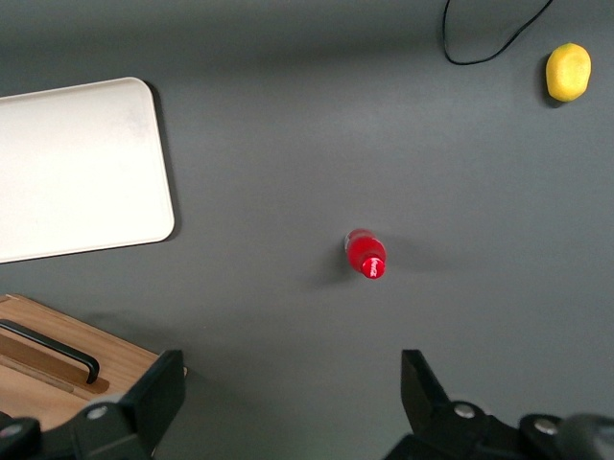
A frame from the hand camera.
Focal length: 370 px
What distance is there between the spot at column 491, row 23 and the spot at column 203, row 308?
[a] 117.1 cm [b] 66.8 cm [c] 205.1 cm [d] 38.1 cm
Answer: b
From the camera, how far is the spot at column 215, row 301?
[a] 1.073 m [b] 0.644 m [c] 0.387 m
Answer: b
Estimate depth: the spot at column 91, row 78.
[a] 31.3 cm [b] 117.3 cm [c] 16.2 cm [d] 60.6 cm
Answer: d
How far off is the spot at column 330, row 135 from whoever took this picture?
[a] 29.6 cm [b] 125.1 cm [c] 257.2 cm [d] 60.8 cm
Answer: d
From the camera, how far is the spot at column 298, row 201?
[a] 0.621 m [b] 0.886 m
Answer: a
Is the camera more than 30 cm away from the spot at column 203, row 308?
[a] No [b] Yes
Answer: b
